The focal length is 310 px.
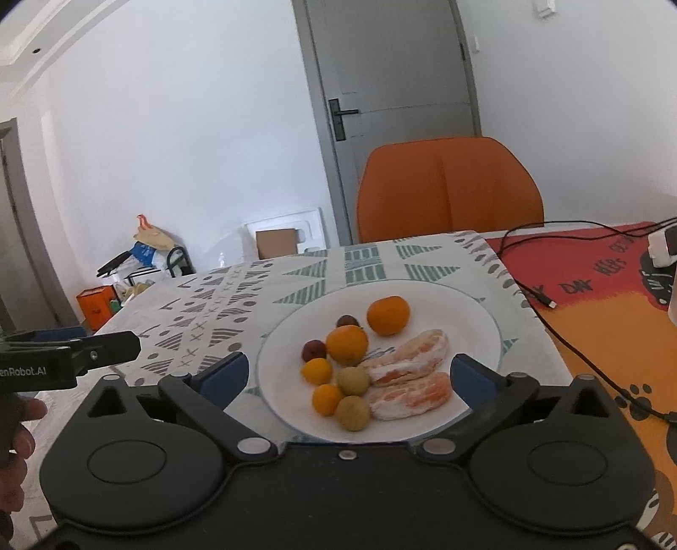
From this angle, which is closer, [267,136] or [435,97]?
[435,97]

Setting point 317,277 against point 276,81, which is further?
point 276,81

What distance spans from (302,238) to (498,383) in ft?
5.85

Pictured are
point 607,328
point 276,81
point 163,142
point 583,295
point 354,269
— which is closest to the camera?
point 607,328

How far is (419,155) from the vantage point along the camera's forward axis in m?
0.77

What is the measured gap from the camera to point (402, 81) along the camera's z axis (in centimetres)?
142.7

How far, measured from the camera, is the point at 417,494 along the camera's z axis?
0.142ft

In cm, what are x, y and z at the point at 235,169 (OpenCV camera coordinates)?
(-65.4, -64.3, 168.1)

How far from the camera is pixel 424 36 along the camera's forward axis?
1.30m

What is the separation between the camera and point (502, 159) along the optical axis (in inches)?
27.93

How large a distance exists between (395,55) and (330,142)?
2.019 ft

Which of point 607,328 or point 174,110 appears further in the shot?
point 174,110

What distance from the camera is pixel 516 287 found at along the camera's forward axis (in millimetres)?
325

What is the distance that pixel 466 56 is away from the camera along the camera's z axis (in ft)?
4.30

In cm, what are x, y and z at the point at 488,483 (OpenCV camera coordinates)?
(2.4, 3.5, 4.3)

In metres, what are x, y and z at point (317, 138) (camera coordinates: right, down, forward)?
(-0.163, -0.770, 1.593)

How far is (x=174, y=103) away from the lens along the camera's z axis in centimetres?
148.2

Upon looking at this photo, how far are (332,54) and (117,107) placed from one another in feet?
4.82

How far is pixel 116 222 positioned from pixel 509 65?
254.4 centimetres

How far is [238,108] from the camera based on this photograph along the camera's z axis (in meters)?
1.52

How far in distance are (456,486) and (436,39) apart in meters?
1.90

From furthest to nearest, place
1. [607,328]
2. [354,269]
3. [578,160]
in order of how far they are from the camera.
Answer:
1. [578,160]
2. [354,269]
3. [607,328]

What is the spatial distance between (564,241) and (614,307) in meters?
0.21
